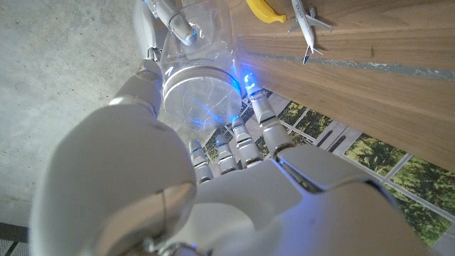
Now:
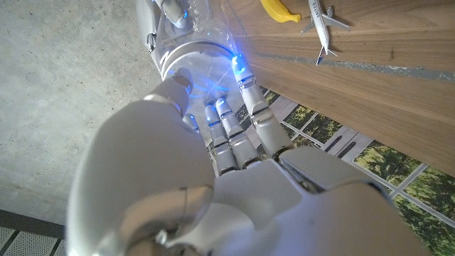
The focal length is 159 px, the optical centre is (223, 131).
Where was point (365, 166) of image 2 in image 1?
[354, 158]
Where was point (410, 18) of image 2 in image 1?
[386, 18]
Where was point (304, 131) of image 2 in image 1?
[297, 127]
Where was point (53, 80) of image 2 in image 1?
[44, 89]
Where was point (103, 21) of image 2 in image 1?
[92, 27]
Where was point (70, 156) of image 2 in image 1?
hidden
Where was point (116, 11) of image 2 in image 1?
[104, 15]
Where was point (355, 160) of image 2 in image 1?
[346, 153]
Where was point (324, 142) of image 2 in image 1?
[316, 137]
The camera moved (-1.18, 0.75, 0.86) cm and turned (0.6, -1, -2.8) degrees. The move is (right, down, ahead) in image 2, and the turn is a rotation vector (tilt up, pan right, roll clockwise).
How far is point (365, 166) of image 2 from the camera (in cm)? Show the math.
In image 1: (354, 158)
Lens distortion: small
Without the rotation = (354, 158) rotated by (-0.6, 1, 2.8) degrees = (357, 167)
Shift in x = 357 - 365 = -8 px, too small to triangulate
Estimated depth ~ 46.2 cm
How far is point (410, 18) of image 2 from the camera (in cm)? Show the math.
In image 1: (386, 18)
Lens distortion: small, but non-square pixels can throw off triangulation
Estimated depth ~ 23.1 cm
